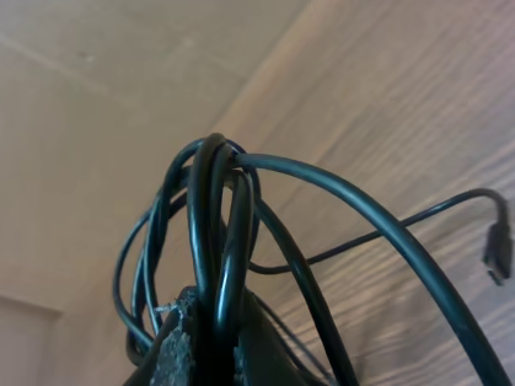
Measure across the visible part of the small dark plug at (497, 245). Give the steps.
Actual span ≈ 3.6 cm
Opposite edges: (497, 223), (497, 284)
Span in the image = 284 - 223 = 61 px
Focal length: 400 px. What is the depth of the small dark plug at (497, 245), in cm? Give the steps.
Distance = focal length × actual span / span in the image = 400 × 3.6 / 61 = 23.6 cm
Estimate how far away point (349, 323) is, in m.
0.298
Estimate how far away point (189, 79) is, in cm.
63.0
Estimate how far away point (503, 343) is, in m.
0.212
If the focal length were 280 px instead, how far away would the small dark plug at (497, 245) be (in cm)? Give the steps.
Distance = focal length × actual span / span in the image = 280 × 3.6 / 61 = 16.5 cm
